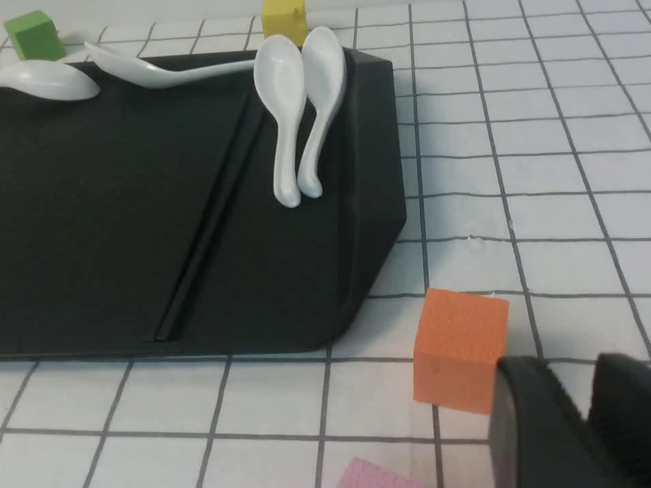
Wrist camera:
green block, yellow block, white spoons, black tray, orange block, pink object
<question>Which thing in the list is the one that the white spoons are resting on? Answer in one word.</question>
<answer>Tray</answer>
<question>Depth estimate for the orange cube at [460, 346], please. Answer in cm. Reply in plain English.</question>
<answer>About 24.2 cm.</answer>
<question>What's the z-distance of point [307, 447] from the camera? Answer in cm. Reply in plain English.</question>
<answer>It's roughly 25.8 cm from the lens.</answer>
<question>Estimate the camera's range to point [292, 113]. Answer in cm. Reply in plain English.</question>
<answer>43.2 cm from the camera.</answer>
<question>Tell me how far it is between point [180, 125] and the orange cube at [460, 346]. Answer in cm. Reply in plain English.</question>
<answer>Somewhere around 29.3 cm.</answer>
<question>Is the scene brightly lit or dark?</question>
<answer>Brightly lit</answer>
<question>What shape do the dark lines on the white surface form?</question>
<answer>A grid of squares</answer>
